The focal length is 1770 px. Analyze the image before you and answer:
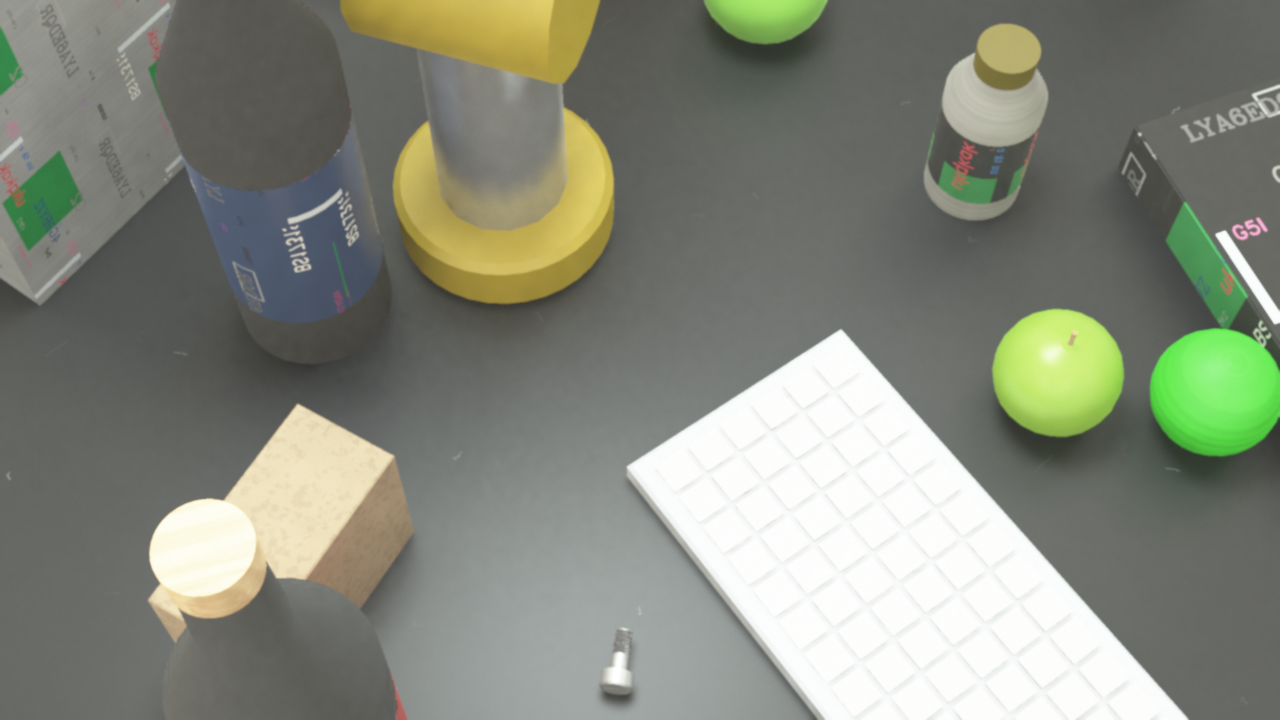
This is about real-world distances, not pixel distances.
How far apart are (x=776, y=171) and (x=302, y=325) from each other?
264 mm

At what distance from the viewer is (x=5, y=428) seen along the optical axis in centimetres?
86.4

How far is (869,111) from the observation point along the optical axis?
3.147 feet

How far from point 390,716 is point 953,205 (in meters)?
0.437

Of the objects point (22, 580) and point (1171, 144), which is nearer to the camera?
point (22, 580)

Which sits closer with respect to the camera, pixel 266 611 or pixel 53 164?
pixel 266 611

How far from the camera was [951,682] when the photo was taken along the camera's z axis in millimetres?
784

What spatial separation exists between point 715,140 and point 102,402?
34.3cm

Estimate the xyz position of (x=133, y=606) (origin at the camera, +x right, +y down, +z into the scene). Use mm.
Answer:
(-234, 114, 819)

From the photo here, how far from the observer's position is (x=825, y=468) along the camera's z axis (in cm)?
83.6

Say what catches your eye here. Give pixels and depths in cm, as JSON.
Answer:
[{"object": "bottle", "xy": [987, 125], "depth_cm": 85.8}]

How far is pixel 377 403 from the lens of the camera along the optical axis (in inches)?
34.29

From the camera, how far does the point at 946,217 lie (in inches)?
36.45

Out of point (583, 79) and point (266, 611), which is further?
point (583, 79)

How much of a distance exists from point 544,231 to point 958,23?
0.280m

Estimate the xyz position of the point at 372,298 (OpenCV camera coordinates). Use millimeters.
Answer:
(-130, -30, 865)

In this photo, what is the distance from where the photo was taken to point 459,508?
2.767 ft

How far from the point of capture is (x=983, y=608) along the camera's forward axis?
2.629 feet
